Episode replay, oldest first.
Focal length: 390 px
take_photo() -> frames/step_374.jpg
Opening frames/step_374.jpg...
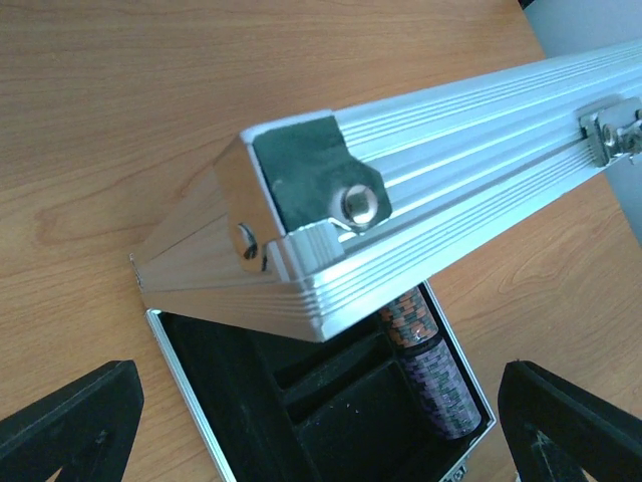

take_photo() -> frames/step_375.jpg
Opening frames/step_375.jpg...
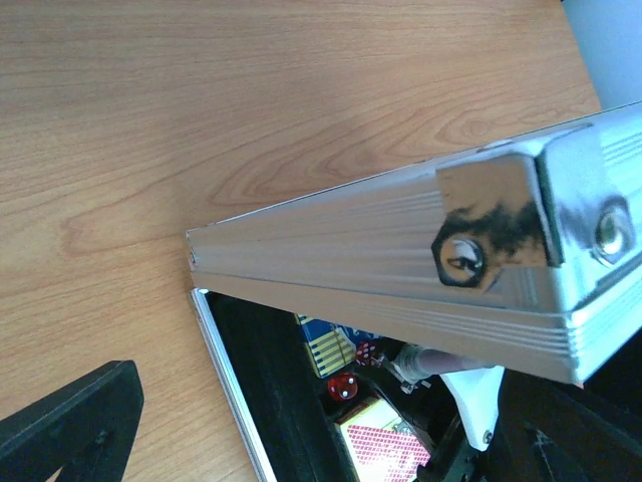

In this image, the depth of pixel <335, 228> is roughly 86 mm.
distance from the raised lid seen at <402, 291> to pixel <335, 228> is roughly 22 mm
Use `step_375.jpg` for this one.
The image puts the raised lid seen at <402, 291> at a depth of 72 mm.
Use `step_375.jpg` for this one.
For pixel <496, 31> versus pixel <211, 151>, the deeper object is pixel <496, 31>.
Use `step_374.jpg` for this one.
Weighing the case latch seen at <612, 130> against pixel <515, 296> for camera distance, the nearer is the case latch seen at <612, 130>.
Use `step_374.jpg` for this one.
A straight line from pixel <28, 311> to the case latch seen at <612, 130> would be 287 mm long.
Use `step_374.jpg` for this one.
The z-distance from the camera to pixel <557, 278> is 463 mm.
